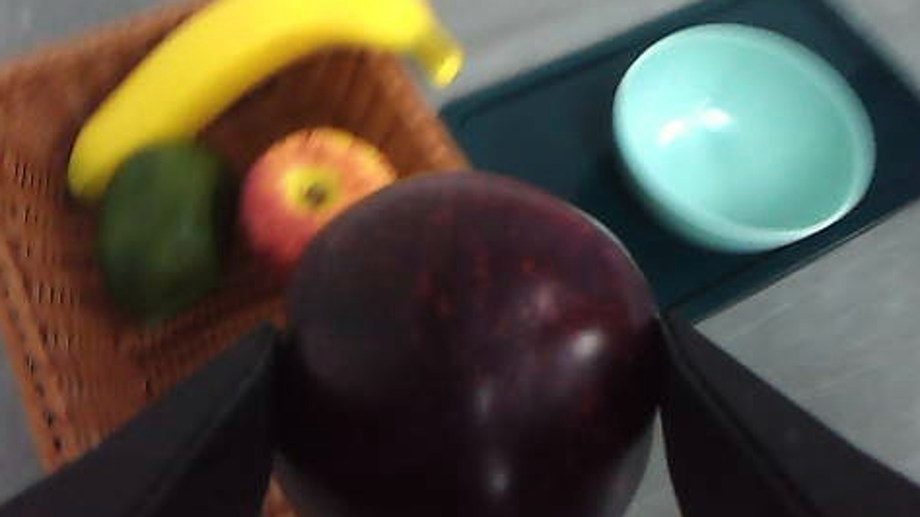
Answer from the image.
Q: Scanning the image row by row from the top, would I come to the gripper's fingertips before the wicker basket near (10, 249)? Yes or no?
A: No.
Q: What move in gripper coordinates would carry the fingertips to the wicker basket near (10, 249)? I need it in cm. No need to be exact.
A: Move 19 centimeters to the left, 10 centimeters down and 22 centimeters forward.
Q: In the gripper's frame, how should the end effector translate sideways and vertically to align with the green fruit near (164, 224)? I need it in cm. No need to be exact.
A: The alignment correction needed for the green fruit near (164, 224) in the end effector's frame is 13 centimeters to the left and 10 centimeters down.
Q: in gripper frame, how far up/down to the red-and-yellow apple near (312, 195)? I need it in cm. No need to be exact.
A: Move 8 centimeters down.
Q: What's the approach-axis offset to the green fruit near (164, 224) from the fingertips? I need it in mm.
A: Looks like 231 millimeters.
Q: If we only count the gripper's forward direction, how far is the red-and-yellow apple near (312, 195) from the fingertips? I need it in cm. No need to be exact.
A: 23 centimeters.
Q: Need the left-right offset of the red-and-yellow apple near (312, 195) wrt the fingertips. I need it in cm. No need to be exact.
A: Around 7 centimeters to the left.
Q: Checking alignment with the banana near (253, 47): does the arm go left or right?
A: Left.
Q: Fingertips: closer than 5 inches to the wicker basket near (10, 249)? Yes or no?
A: no
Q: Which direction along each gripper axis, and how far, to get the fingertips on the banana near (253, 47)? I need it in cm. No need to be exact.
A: The fingertips will meet the banana near (253, 47) after a gripper-frame move of 10 centimeters to the left, 3 centimeters down and 29 centimeters forward.
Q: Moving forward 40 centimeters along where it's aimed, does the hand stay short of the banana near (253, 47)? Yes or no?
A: no
